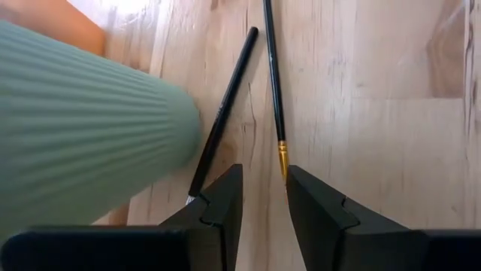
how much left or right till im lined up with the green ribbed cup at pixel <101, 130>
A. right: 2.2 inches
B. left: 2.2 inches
B
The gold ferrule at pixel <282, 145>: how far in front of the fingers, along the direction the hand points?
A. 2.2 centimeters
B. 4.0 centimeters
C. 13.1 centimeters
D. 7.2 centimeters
A
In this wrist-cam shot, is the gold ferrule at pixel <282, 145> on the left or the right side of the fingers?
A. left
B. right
B
